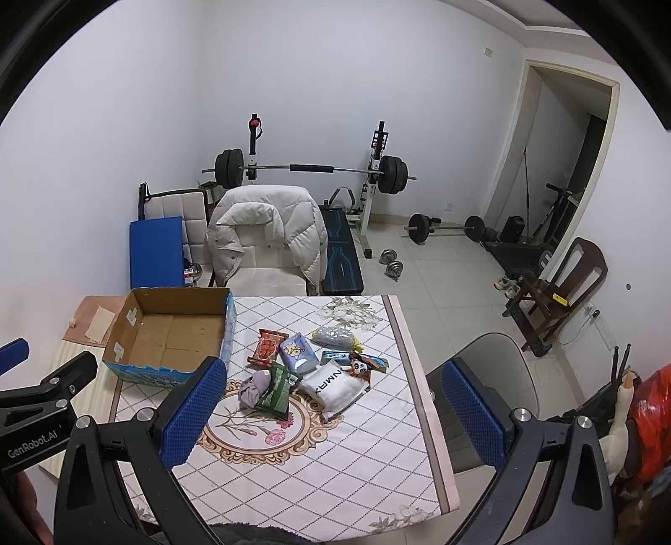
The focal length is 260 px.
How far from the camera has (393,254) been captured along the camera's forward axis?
2038 millimetres

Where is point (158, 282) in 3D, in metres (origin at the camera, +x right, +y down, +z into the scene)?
(-0.823, -0.011, 1.013)

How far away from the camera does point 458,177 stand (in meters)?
2.246

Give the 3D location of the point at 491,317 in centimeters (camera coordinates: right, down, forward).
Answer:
(124.1, 26.3, 175.8)

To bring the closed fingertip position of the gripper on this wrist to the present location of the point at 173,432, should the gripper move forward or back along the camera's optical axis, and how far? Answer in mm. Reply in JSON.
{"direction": "back", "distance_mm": 63}

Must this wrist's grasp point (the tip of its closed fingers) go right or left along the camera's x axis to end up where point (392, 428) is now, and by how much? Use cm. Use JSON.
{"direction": "right", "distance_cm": 13.2}

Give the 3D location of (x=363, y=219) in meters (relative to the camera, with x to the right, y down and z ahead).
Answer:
(0.259, -0.572, 2.203)

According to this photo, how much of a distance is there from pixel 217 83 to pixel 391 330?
6.824ft

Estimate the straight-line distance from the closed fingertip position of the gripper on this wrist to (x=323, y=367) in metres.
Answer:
0.482

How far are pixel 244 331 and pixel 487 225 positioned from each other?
298.5 centimetres

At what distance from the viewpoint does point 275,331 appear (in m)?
0.681

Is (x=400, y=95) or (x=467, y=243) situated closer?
(x=400, y=95)

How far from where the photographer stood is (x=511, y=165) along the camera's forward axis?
6.844 feet

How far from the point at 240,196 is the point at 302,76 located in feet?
4.120

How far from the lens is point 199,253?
48.26 inches

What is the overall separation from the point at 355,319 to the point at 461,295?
4.968ft

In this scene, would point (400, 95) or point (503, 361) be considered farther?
point (400, 95)

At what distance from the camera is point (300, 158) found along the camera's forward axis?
1960mm

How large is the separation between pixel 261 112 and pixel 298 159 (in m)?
0.513

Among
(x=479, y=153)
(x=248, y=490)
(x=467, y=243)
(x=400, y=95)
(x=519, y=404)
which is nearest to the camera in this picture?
(x=248, y=490)

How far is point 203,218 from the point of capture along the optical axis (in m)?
1.129

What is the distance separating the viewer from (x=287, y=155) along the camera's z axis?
1.924m

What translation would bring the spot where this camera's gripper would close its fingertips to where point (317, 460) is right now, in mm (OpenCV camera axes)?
(-35, 331, 320)

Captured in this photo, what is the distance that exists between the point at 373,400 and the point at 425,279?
1.601 meters

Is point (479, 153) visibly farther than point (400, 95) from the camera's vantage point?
Yes

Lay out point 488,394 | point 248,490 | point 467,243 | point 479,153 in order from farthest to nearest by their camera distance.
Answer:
point 467,243, point 479,153, point 248,490, point 488,394

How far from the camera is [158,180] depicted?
1155 mm
